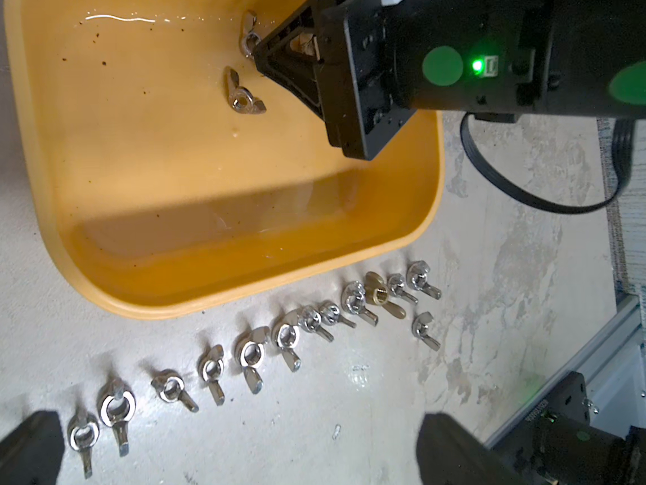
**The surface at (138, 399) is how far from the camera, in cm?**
about 21.1 centimeters

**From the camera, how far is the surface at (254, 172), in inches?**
about 9.8 inches

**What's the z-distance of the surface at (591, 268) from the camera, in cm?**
about 59.0 centimeters

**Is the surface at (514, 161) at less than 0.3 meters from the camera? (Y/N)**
N

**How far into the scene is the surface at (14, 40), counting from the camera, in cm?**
about 11.5 centimeters

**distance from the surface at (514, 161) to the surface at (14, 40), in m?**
about 0.465 meters

